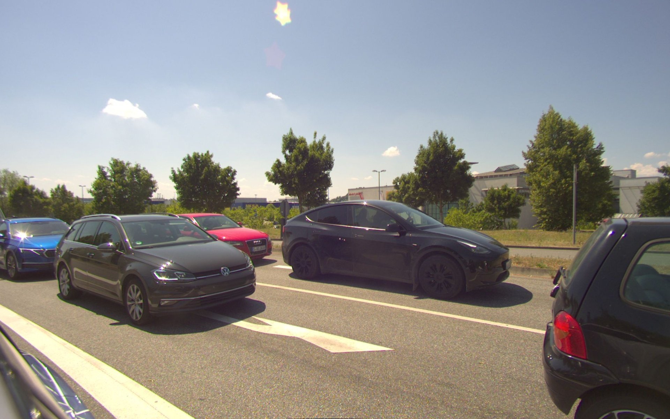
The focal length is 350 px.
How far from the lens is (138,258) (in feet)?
15.2

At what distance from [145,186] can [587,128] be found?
143ft

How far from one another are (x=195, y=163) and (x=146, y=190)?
8616mm

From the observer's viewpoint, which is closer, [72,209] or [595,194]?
[595,194]

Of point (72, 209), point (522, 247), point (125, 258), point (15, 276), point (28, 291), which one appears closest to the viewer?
point (125, 258)

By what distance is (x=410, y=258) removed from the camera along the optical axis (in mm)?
5773

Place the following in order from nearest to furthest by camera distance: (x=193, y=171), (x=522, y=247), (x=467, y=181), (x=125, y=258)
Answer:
(x=125, y=258) < (x=522, y=247) < (x=467, y=181) < (x=193, y=171)

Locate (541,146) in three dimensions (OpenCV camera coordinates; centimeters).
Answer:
(1459, -414, 2404)

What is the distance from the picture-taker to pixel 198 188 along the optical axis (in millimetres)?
38431

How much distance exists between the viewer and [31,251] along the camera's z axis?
8258 mm

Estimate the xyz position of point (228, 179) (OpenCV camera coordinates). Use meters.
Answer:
(-11.07, -3.04, 38.16)

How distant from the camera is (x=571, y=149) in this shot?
22.4m

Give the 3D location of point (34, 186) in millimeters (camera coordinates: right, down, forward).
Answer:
(-36130, -2629, 42532)

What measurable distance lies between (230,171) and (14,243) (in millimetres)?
31694

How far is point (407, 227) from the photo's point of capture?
19.7 feet

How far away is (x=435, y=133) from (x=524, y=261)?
22.9 meters

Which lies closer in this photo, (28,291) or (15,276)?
(28,291)

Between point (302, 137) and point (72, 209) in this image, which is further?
point (72, 209)

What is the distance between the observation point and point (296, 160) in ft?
91.7

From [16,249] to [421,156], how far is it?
88.4 feet

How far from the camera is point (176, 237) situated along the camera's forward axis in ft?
21.9

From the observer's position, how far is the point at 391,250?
235 inches

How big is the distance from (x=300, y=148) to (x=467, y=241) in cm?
2406
